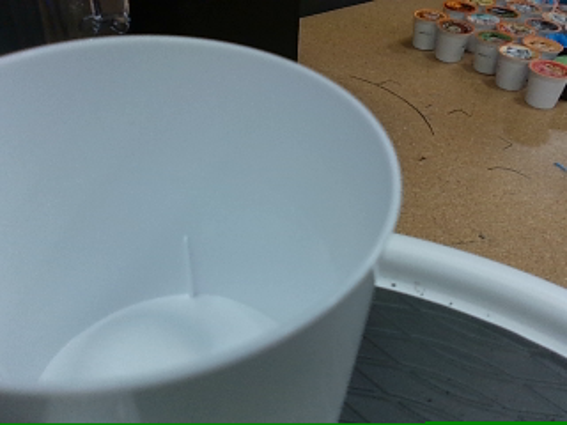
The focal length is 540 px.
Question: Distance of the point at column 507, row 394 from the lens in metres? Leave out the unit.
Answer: 0.138

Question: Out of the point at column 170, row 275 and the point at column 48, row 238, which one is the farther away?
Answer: point at column 170, row 275

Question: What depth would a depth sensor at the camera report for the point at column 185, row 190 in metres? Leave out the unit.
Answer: 0.117

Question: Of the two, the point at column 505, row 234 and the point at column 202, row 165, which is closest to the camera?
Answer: point at column 202, row 165

